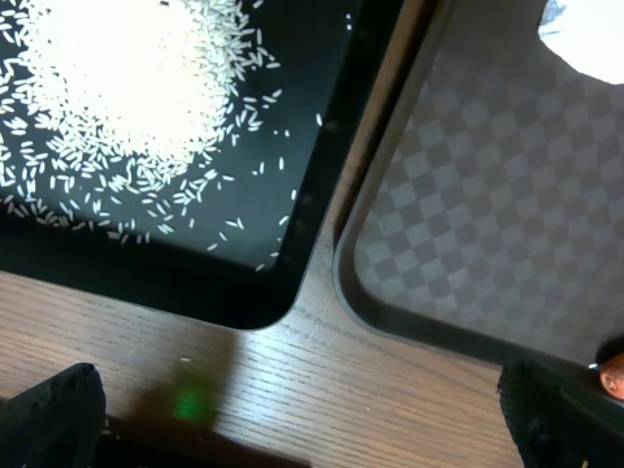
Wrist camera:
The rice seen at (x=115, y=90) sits 17.4 cm from the gripper's fingertips.
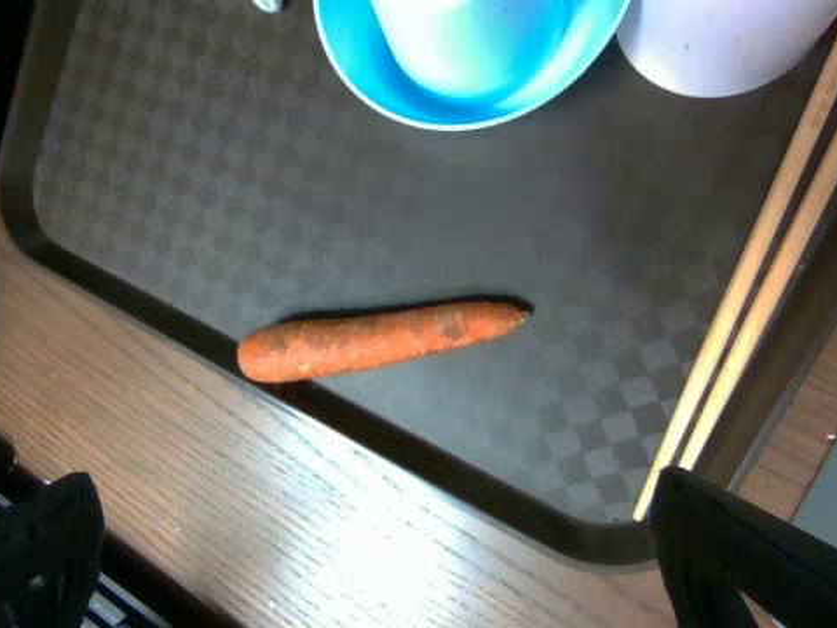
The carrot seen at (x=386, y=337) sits 15.8 cm from the gripper's fingertips.
